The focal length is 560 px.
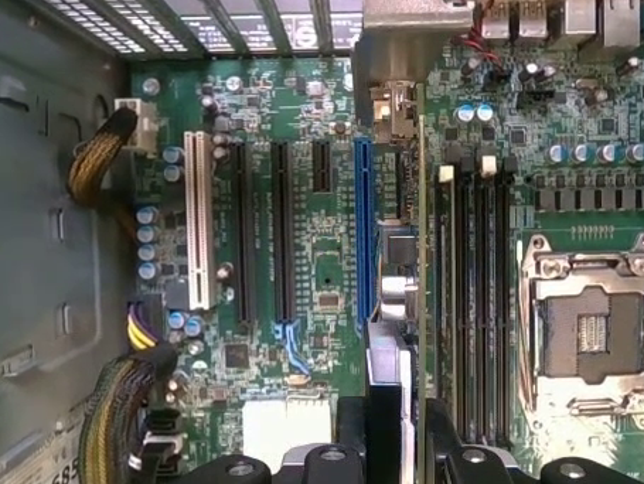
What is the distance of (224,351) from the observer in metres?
0.287

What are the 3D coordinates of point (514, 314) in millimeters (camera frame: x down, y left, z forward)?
(37, -98, 278)

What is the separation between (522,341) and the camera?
27.9 cm

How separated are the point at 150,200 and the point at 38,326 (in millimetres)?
89

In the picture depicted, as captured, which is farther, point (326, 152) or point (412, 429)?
point (326, 152)

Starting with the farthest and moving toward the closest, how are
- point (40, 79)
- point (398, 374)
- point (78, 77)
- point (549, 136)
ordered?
1. point (549, 136)
2. point (78, 77)
3. point (40, 79)
4. point (398, 374)

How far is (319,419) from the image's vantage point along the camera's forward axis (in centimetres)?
28.3

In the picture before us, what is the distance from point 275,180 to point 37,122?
10.7 centimetres

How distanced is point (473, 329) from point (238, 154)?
0.480 ft

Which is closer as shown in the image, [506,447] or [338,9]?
[338,9]

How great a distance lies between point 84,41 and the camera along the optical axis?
0.814 ft

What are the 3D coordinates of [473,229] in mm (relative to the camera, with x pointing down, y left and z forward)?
(-6, -76, 276)

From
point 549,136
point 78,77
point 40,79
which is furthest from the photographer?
point 549,136

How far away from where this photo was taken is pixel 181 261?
0.933ft

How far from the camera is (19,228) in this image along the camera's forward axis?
202 millimetres

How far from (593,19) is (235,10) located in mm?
158

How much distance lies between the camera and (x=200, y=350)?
286mm

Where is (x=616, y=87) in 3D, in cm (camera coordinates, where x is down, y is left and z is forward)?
(-7.8, -14.7, 27.1)

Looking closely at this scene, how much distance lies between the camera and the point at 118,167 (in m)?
0.272

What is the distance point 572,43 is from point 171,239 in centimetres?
21.6

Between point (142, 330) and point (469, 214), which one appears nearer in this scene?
point (142, 330)

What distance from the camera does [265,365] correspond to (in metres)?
0.287

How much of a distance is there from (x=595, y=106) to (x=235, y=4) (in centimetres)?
18.0
